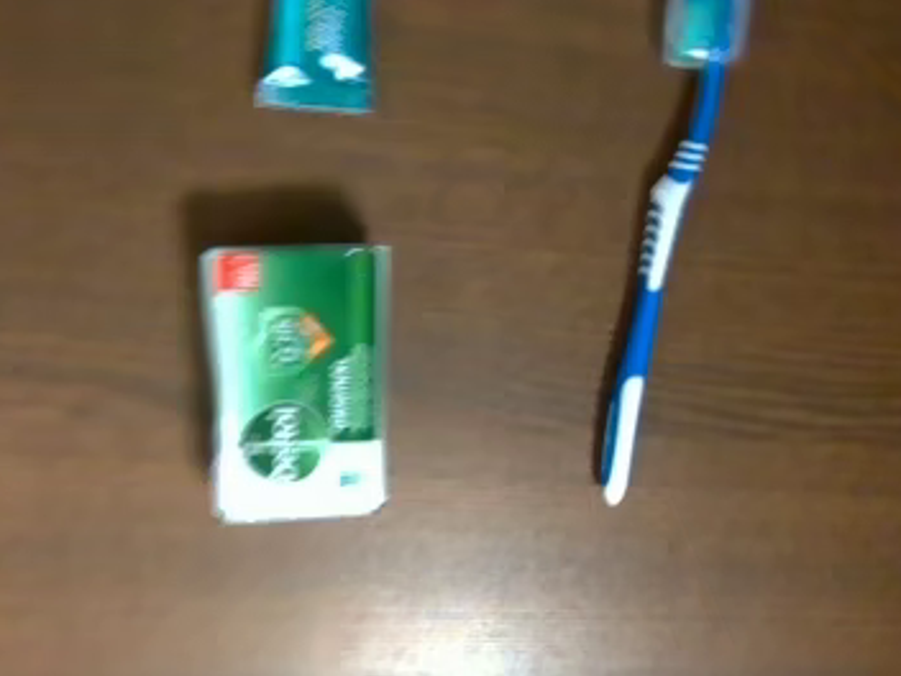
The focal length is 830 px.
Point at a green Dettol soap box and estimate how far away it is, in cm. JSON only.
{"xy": [293, 298], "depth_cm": 25.7}
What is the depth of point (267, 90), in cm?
26.0
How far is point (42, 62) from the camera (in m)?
0.256
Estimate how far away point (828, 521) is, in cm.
34.2
